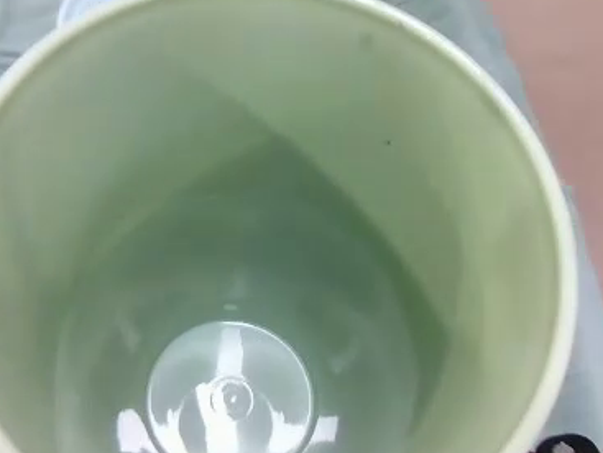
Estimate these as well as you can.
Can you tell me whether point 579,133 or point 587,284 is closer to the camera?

point 587,284

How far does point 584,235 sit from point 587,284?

30 millimetres

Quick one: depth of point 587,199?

289 millimetres

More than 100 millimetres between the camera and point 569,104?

yep

